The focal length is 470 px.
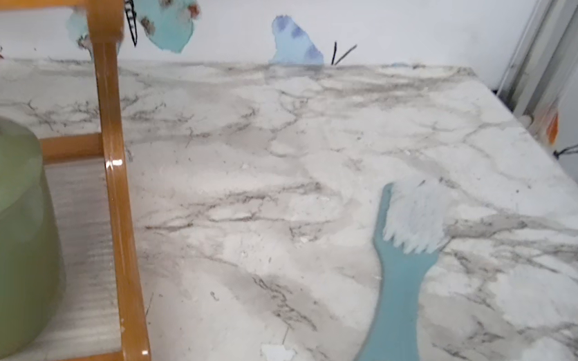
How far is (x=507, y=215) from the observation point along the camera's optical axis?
0.348 metres

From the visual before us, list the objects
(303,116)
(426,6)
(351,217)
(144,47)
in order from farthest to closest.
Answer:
(426,6) → (144,47) → (303,116) → (351,217)

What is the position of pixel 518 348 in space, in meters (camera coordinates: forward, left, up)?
(0.263, -0.106, -0.079)

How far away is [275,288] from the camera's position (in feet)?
0.853

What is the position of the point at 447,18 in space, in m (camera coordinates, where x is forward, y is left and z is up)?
(0.492, -0.132, 0.134)

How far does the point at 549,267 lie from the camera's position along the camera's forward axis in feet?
1.036

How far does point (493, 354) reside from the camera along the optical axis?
25.8 cm

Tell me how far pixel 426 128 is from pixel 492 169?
0.191ft

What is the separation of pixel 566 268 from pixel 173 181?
23.7 centimetres

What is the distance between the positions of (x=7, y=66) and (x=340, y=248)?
354 millimetres

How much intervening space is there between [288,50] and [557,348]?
316mm

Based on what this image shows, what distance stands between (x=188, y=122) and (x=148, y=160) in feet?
0.192

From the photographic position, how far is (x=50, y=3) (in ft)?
0.397

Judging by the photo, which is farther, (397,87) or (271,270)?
(397,87)

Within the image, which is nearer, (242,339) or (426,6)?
(242,339)

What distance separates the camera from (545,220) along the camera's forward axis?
35.1cm

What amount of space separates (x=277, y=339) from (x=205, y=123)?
0.198 meters

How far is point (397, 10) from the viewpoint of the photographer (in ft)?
1.575

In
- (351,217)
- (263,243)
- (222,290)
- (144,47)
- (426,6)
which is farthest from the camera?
(426,6)

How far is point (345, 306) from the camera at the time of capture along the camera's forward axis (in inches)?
10.30

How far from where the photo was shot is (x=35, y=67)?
41.8cm

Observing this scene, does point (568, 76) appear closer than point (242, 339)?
No

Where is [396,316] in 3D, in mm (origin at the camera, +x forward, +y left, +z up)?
(263, -52, -67)
